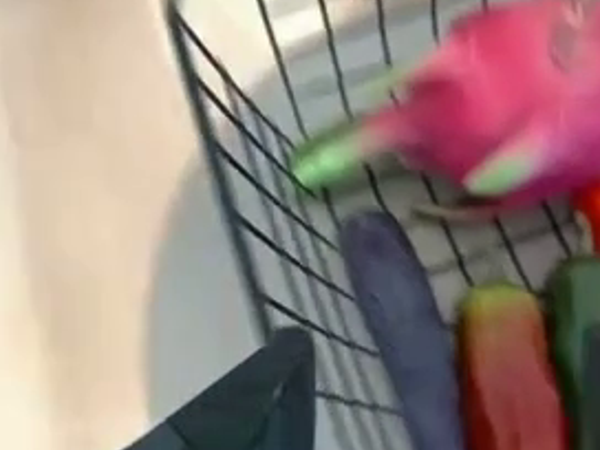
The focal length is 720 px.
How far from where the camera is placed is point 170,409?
1.128ft

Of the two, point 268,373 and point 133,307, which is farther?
point 133,307

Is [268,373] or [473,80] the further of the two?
[473,80]

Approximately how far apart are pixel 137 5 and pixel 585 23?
272mm

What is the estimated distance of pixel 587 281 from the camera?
0.294 m

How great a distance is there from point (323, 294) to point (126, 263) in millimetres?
103

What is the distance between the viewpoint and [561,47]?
270mm

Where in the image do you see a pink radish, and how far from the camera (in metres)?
[543, 84], 0.272 metres

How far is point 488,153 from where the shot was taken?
0.945ft

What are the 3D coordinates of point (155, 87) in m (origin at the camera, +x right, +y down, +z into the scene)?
(-0.080, -0.077, 0.417)

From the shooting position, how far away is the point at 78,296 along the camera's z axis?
375 mm

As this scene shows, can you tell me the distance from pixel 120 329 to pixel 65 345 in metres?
0.028

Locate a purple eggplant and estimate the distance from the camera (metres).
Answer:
(413,371), 0.299 metres

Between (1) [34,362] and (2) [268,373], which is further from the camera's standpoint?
(1) [34,362]

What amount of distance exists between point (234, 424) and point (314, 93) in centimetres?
33.5

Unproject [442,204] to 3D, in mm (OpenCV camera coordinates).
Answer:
(72, -10, 355)

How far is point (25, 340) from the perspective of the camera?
37.0 centimetres

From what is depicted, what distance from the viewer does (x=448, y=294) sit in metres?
0.340

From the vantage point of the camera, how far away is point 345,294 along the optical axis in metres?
0.344
